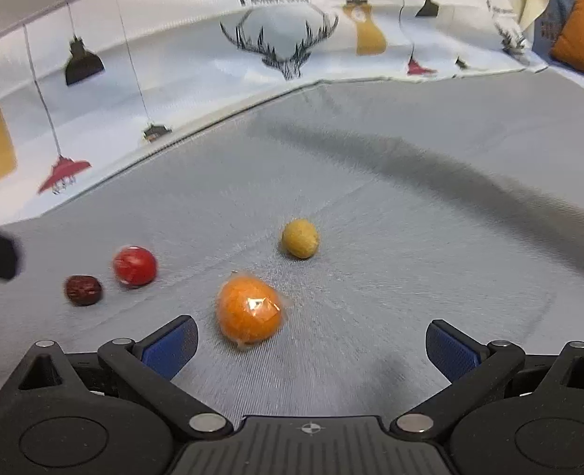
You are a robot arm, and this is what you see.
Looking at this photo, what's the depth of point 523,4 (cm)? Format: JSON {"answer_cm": 65}
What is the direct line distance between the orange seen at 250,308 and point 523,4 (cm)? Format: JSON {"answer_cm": 105}
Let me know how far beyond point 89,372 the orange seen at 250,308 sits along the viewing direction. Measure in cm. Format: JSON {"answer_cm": 10}
